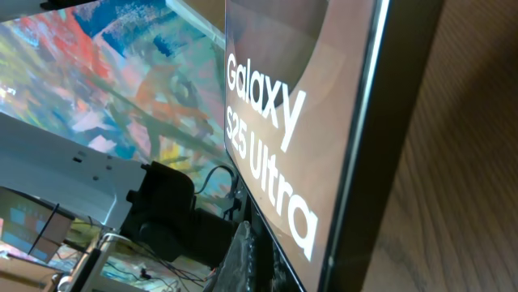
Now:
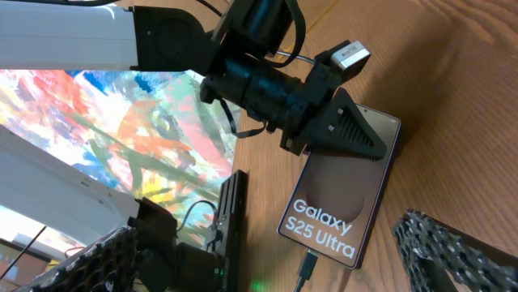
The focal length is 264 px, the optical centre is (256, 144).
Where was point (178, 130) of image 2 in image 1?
[197, 97]
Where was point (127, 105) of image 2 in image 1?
[146, 69]
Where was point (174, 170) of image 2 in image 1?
[191, 139]
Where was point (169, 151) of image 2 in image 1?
[187, 119]
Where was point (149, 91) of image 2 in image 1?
[168, 54]
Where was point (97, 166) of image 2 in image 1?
[116, 131]
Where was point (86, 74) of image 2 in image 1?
[104, 34]
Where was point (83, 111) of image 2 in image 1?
[102, 74]
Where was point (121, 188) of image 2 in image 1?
[140, 154]
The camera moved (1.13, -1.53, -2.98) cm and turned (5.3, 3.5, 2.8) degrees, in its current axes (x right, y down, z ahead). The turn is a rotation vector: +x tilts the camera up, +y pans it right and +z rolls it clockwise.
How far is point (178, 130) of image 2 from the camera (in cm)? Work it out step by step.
Match in image 1: (197, 97)
Lens distortion: small
Corrected for the turn = (197, 97) rotated by (-5.3, -3.5, -2.8) degrees = (179, 125)
Shift in y = 125 - 130 = -5 px, too small to triangulate
Depth ≈ 94.0 cm
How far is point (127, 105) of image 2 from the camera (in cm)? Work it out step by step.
Match in image 1: (146, 69)
Lens distortion: small
Corrected for the turn = (146, 69) rotated by (-5.3, -3.5, -2.8) degrees = (126, 99)
Shift in y = 99 - 105 = -6 px, too small to triangulate
Depth ≈ 88.6 cm
